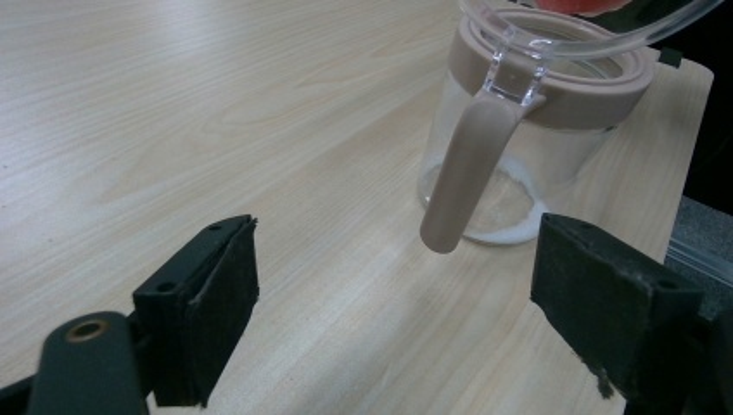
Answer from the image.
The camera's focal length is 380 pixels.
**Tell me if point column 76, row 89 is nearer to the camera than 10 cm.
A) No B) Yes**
A) No

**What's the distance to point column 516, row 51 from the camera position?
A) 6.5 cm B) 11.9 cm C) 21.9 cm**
B) 11.9 cm

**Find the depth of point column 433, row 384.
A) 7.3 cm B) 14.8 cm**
B) 14.8 cm

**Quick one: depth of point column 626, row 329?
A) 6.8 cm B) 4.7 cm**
A) 6.8 cm

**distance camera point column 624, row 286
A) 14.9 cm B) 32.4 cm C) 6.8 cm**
C) 6.8 cm

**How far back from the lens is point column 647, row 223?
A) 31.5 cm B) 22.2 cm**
B) 22.2 cm

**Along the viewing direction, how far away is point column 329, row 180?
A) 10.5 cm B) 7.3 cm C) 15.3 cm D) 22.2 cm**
D) 22.2 cm

